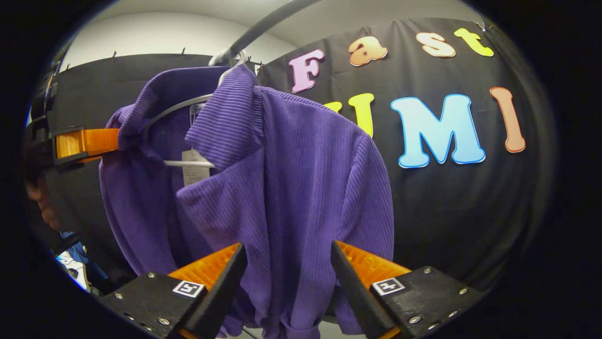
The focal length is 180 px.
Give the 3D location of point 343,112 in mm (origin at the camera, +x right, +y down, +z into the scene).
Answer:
(226, -333, 862)

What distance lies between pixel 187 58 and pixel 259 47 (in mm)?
1116

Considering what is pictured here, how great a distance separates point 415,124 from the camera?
0.58 m

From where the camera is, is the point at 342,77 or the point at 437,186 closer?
the point at 437,186

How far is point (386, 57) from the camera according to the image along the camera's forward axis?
2.204 feet

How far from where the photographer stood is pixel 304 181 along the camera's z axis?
0.17m

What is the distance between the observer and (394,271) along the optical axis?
3.08 inches

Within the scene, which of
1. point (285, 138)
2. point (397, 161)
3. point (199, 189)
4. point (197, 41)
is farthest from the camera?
point (197, 41)

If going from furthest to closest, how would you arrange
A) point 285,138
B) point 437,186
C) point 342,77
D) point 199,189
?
point 342,77, point 437,186, point 285,138, point 199,189

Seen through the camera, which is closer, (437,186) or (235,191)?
(235,191)

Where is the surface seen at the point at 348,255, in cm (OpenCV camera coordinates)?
(3.5, 7.0, 11.1)

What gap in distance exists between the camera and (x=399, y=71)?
0.64 metres

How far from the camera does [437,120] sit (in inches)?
20.83

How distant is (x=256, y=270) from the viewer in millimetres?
135

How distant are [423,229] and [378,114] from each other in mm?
590

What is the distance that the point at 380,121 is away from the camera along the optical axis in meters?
0.72

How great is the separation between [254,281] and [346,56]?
1.16 metres

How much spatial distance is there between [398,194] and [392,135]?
0.28m

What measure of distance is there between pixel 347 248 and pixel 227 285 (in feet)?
0.29

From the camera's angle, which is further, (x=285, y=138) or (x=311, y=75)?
(x=311, y=75)

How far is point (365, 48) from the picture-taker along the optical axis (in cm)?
74.4

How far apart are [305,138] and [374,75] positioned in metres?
0.84

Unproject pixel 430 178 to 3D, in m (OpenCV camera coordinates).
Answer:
(0.492, 0.042, 0.545)
